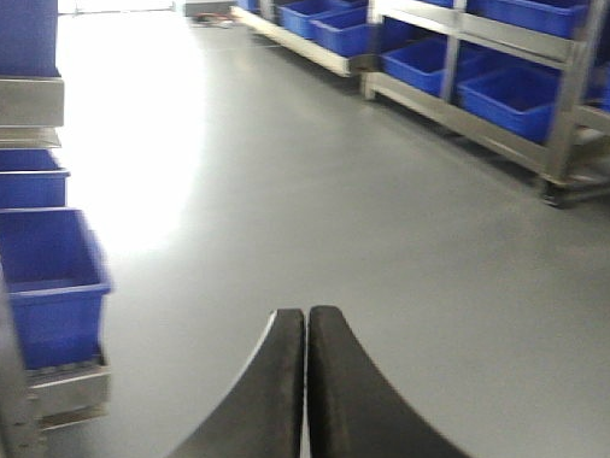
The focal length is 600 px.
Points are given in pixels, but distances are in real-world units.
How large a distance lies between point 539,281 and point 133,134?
187.9cm

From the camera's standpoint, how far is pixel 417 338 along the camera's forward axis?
5.187 ft

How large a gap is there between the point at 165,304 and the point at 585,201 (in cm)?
159.6

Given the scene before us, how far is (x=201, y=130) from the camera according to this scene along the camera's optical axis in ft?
9.257

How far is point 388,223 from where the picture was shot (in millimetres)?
2106

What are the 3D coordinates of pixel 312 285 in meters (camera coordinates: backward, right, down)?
(-1.779, 0.023, 0.166)

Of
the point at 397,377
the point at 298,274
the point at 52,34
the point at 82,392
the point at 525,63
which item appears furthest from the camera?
the point at 525,63

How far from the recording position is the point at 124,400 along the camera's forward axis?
1.374 meters

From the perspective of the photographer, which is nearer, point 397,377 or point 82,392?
point 82,392

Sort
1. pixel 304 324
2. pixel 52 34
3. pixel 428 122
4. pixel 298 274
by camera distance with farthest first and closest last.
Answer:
pixel 428 122 → pixel 298 274 → pixel 52 34 → pixel 304 324

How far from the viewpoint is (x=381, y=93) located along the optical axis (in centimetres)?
326.0

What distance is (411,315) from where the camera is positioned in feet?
5.451

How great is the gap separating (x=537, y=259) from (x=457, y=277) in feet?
0.972

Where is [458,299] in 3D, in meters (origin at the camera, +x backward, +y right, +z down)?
(-1.732, 0.441, 0.202)

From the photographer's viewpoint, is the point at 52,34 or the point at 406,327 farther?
the point at 406,327

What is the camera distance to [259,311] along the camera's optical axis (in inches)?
65.65

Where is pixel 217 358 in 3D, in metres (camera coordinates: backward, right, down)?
(-1.502, -0.218, 0.322)

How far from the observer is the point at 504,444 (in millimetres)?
1291

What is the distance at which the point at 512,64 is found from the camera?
2742 millimetres

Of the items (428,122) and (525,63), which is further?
(428,122)

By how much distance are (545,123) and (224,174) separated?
4.264ft

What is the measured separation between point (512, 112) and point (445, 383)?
4.568 feet

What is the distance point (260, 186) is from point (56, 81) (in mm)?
1510
